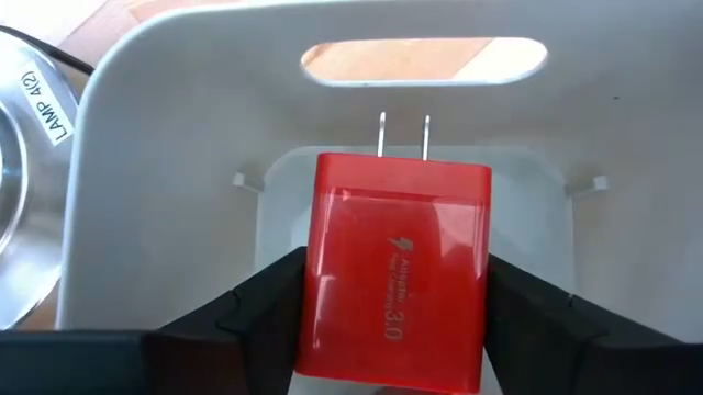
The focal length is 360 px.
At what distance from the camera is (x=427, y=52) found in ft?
0.49

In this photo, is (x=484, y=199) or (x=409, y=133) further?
(x=409, y=133)

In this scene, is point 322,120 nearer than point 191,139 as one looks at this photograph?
No

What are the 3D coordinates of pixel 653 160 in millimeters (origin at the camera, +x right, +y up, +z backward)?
(84, 11, -99)

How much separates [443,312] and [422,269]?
0.01 meters

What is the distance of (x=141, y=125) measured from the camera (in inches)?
3.00

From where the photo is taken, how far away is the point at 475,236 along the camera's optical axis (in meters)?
0.08

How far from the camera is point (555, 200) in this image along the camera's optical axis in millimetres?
137

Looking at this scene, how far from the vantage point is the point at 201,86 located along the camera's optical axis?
84 mm

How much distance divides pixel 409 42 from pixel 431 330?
11.9cm

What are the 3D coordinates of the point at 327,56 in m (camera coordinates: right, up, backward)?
(-0.012, 0.062, -0.153)

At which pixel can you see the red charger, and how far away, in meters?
(397, 273), 0.084 meters

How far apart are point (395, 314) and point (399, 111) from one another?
0.07 m

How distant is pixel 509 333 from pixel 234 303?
0.06 metres

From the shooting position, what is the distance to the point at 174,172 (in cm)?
9.2

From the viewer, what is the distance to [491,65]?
145 millimetres

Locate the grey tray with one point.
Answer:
(165, 165)

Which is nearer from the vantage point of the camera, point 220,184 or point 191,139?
point 191,139

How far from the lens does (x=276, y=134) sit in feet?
0.42
